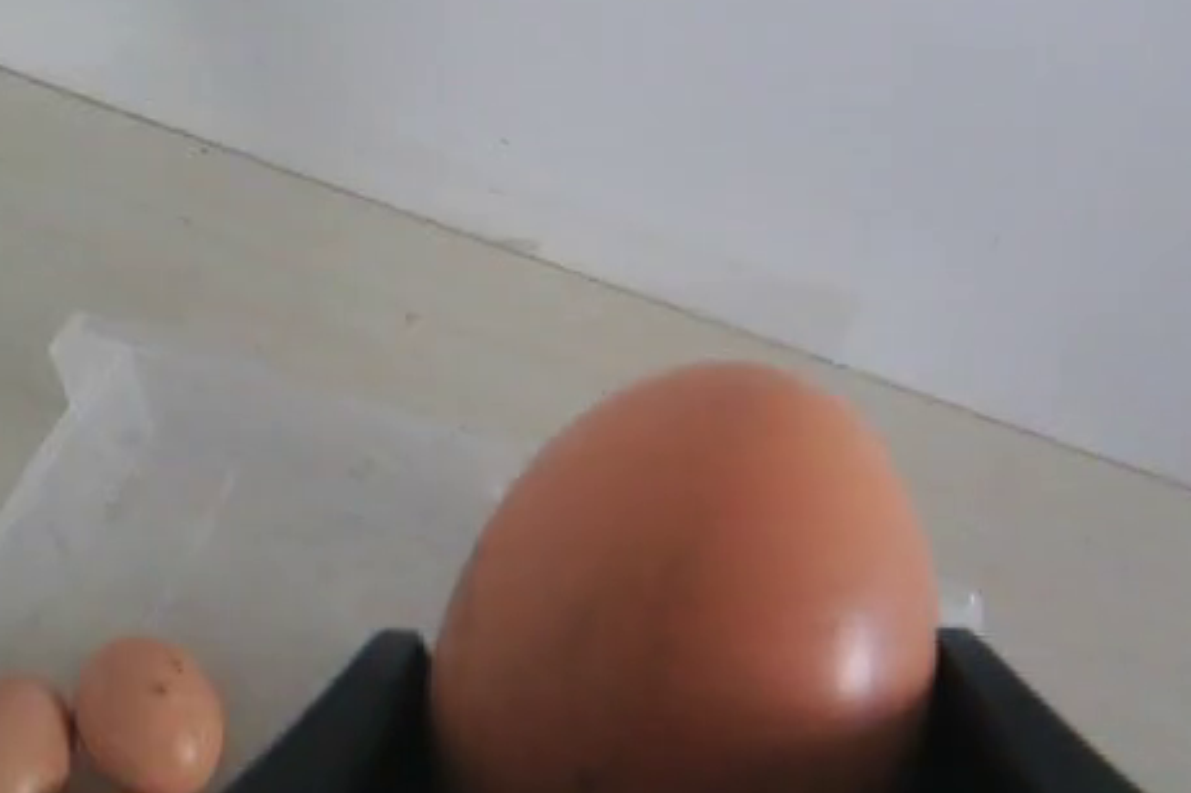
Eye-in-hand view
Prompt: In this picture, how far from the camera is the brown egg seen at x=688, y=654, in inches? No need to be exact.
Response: The camera is 4 in from the brown egg seen at x=688, y=654.

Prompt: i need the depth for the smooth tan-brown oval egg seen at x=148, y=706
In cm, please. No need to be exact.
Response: 42 cm or so.

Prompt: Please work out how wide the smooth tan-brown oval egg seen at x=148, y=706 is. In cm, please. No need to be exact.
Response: Roughly 5 cm.

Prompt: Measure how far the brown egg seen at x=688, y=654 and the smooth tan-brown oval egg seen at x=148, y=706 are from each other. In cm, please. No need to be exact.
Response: About 38 cm.

